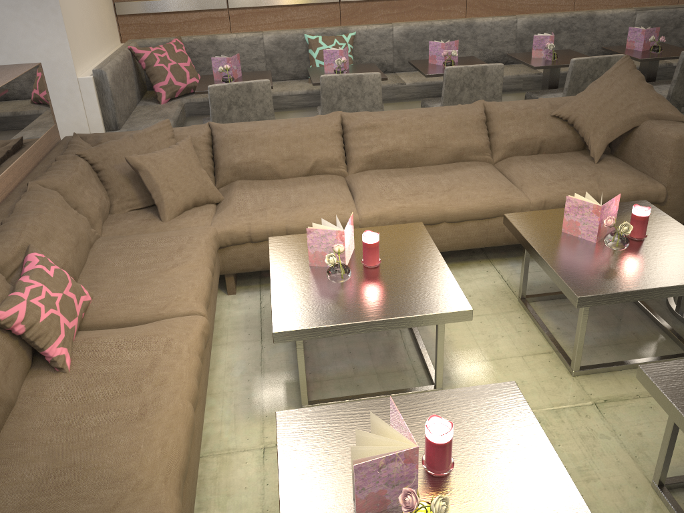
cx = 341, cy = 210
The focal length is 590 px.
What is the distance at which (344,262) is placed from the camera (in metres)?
2.19

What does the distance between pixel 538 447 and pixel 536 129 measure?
6.83ft

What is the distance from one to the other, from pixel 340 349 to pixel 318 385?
0.23 meters

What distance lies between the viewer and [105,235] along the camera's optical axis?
2602 millimetres

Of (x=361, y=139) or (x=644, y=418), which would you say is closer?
(x=644, y=418)

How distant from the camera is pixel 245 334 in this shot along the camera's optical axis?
2.54 m

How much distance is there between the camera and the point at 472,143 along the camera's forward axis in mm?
3135

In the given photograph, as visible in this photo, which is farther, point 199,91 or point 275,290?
point 199,91

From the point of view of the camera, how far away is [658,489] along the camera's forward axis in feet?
5.71

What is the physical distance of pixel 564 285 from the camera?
2060 millimetres

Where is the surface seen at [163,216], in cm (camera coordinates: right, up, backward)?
(-80, -3, -267)

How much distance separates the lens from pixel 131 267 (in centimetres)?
231

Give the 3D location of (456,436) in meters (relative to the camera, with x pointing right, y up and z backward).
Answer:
(0.28, -0.56, -1.45)

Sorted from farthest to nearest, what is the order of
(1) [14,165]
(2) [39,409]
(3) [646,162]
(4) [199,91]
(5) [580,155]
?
(4) [199,91] > (5) [580,155] > (3) [646,162] > (1) [14,165] > (2) [39,409]

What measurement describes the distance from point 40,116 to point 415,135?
1905 mm

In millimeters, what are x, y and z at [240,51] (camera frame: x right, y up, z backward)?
(-814, 1265, -4719)

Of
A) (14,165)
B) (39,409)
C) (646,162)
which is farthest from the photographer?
(646,162)

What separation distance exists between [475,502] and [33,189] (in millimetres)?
2038

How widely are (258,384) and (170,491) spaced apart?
865 mm

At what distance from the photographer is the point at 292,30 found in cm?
474

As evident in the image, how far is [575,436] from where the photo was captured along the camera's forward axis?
6.43 feet

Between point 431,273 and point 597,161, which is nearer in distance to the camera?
point 431,273

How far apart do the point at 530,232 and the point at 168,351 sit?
1457mm
